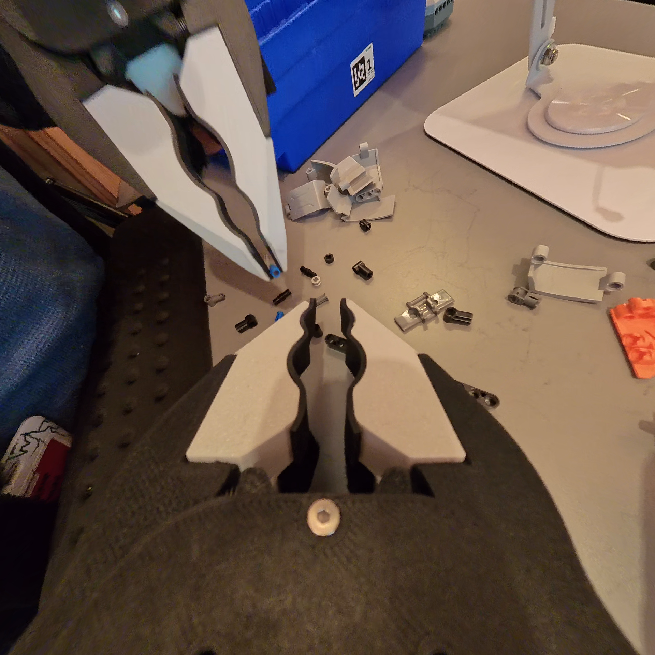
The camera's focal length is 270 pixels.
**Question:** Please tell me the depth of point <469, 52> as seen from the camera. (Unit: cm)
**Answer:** 31.7 cm

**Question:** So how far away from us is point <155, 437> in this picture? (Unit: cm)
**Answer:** 6.7 cm

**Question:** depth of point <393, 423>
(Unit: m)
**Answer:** 0.071 m

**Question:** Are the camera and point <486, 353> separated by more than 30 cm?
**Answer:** no

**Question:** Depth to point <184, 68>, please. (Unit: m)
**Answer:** 0.116 m

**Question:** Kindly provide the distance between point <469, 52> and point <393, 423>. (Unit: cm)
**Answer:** 44.7 cm

